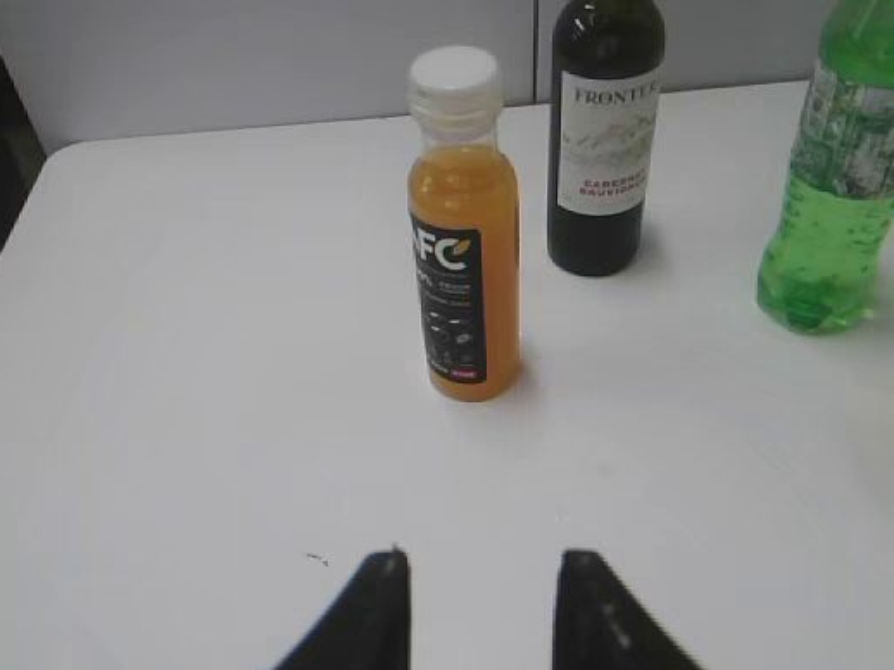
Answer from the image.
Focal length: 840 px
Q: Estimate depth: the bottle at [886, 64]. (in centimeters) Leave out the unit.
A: 36.7
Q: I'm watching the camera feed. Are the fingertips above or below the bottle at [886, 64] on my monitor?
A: below
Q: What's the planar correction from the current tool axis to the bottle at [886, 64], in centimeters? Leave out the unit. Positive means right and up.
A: [17.7, 7.5]
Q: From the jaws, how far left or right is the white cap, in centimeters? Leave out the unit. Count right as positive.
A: -0.7
